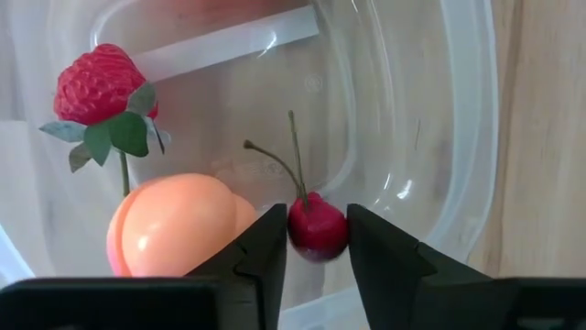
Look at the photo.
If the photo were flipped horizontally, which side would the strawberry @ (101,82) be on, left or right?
right
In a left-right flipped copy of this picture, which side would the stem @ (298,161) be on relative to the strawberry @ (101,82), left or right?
left
